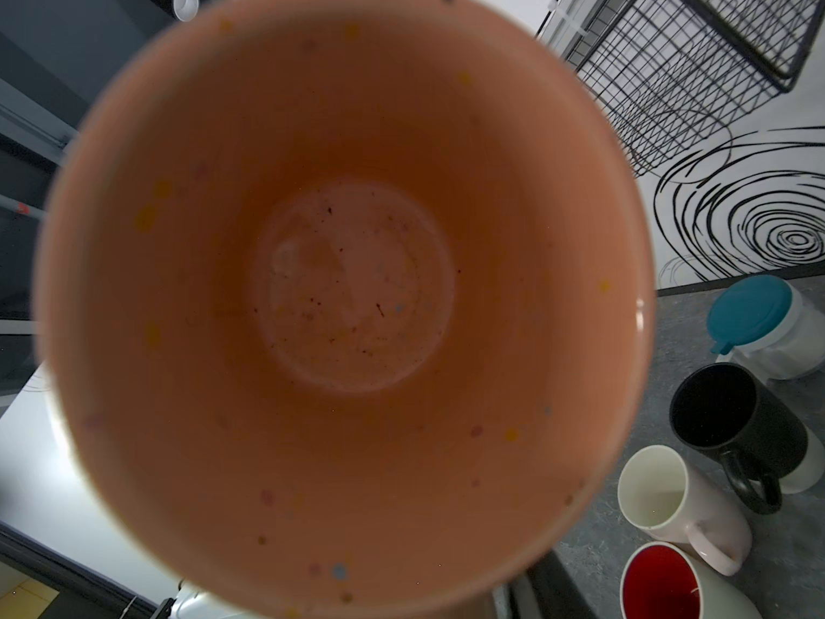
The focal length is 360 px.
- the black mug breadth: 2.9 in
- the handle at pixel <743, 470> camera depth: 12.5 in
